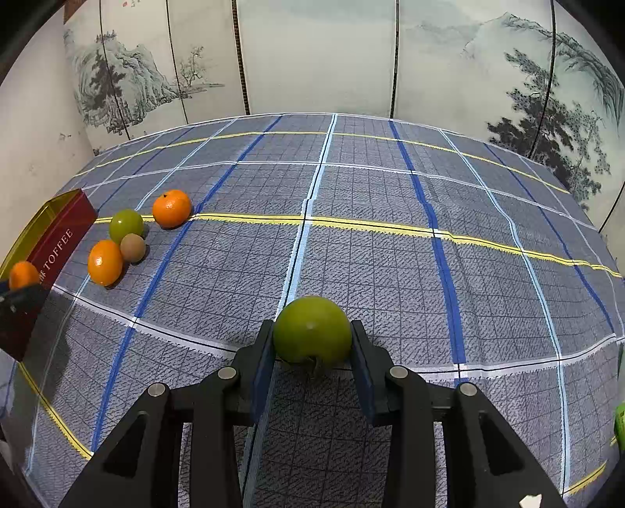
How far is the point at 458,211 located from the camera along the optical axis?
193 millimetres

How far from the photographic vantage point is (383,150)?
27.9 cm

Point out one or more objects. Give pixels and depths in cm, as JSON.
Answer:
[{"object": "green fruit", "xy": [311, 329], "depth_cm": 9.8}, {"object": "grey-blue plaid cloth", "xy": [391, 254], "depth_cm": 16.2}, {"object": "painted folding screen", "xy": [313, 59], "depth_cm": 53.6}]

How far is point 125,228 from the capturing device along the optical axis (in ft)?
0.538

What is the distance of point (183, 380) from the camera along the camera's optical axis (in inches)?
4.33

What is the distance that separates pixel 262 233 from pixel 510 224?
0.247 m

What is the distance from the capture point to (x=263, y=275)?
0.156 metres

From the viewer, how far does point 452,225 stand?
0.593 feet

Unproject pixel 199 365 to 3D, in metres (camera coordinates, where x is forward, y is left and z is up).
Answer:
(0.116, 0.062, -0.056)

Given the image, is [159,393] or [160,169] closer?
[159,393]

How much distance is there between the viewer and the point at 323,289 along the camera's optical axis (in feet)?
0.481

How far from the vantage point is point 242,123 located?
39.0cm

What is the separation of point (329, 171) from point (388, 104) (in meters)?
0.600

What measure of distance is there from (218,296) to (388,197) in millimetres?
166

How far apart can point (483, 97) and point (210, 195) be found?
30.85 inches

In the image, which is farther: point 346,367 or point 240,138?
point 240,138

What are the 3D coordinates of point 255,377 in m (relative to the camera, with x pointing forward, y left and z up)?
(0.076, 0.019, -0.039)
